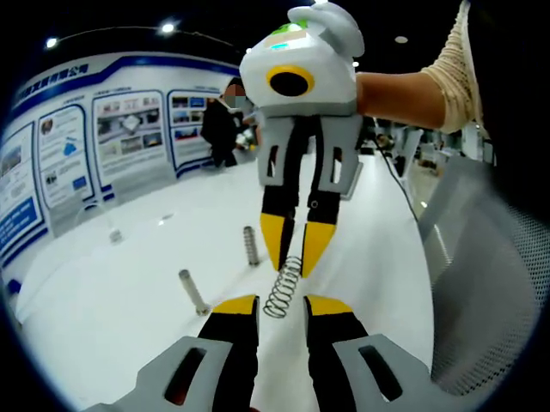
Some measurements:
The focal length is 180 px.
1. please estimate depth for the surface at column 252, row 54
7.4 cm
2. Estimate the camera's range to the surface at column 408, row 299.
14.7 cm
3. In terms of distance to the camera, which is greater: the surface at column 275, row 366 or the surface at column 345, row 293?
the surface at column 345, row 293
